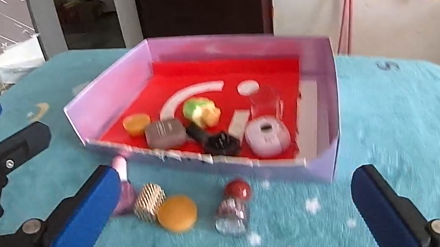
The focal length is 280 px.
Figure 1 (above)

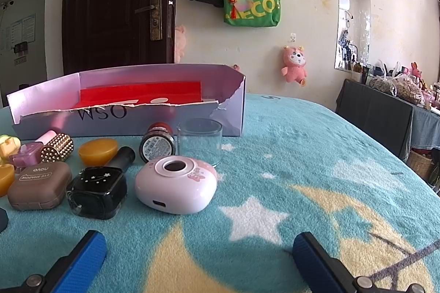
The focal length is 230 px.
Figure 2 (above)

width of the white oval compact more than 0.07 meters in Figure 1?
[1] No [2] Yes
1

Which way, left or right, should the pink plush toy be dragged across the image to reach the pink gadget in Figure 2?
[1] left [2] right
1

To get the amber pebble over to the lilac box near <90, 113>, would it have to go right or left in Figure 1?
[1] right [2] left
2

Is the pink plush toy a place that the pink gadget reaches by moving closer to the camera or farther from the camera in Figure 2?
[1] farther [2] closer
1

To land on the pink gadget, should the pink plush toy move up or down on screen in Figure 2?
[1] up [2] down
2

